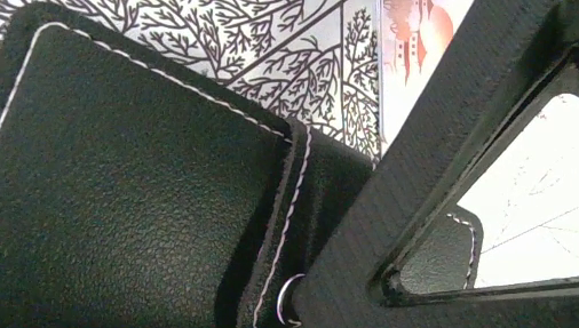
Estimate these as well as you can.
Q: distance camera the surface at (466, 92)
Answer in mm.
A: 65 millimetres, roughly.
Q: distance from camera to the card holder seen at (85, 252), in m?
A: Somewhere near 0.073 metres.
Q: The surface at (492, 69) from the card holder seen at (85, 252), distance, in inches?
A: It comes to 2.4 inches.
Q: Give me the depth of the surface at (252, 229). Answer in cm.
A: I'd say 8.7 centimetres.
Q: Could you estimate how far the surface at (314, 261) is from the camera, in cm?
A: The depth is 8.3 centimetres.
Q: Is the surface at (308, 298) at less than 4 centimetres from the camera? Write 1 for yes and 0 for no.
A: 0
